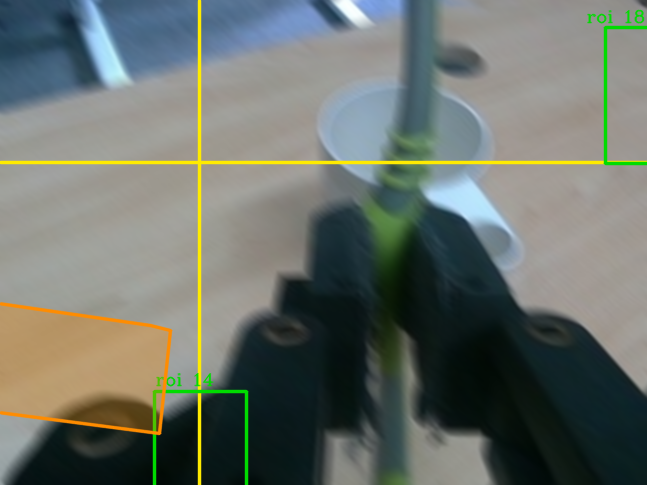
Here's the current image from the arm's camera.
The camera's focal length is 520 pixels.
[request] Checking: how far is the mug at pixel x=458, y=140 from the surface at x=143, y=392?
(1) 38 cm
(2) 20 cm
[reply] (2) 20 cm
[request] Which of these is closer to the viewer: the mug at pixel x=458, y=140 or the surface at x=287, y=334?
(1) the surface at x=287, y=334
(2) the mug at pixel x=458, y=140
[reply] (1) the surface at x=287, y=334
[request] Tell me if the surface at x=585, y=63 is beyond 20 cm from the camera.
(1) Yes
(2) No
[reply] (1) Yes
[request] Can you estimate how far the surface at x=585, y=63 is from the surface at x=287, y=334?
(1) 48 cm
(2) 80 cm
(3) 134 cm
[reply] (1) 48 cm
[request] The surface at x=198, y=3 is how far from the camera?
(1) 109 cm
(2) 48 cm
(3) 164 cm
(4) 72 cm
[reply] (3) 164 cm
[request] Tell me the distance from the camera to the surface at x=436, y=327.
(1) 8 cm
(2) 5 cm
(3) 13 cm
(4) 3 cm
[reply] (1) 8 cm
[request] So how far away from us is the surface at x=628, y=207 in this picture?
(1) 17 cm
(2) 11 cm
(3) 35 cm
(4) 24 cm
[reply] (3) 35 cm
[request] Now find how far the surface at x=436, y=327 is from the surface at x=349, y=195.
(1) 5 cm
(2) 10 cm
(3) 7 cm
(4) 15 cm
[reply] (4) 15 cm
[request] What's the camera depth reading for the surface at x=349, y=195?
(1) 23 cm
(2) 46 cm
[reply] (1) 23 cm
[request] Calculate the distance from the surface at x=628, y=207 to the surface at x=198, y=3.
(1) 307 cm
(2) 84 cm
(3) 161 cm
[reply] (3) 161 cm
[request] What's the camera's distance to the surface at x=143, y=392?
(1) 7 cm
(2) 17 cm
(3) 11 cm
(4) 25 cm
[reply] (4) 25 cm
